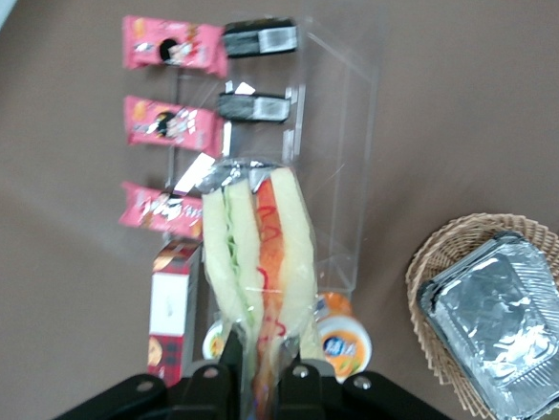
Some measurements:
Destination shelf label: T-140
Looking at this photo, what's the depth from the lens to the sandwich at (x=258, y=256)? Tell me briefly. 15.3 centimetres, roughly.
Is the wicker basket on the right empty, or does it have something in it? The basket has a shiny silver package in it.
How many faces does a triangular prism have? Five faces
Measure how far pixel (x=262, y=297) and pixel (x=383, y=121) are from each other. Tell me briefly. Around 42.2 centimetres, point to point.
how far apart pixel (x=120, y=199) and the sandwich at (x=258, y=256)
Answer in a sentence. That's roughly 43.2 centimetres.
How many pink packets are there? Three pink packets
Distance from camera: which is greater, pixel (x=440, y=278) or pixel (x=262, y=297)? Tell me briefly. pixel (x=440, y=278)
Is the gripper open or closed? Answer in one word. Closed
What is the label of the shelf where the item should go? The item should go to the shelf labelled T-140.
